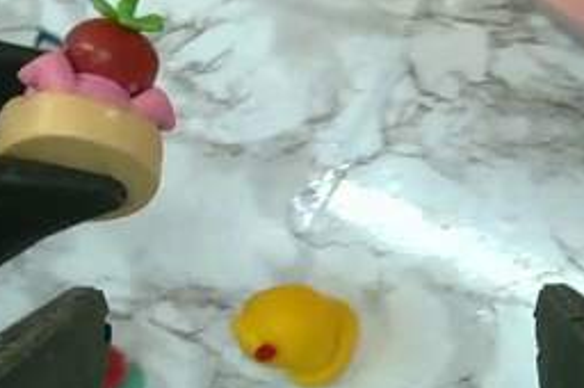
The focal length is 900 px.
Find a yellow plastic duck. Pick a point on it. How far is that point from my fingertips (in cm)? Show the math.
Where the fingertips would meet: at (318, 303), depth ≈ 14.9 cm
Yellow plastic duck: at (290, 327), depth ≈ 35.6 cm
Forward = object depth - fingertip depth = 35.6 - 14.9 = 20.7 cm
Right of the fingertips ≈ -1.9 cm
Down from the fingertips ≈ 3.7 cm
Total distance = √(forward² + right² + down²) = √(20.7² + (-1.9)² + 3.7²) = 21.1 cm
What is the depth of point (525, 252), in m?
0.380
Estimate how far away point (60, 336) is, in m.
0.124
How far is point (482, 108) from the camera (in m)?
0.411
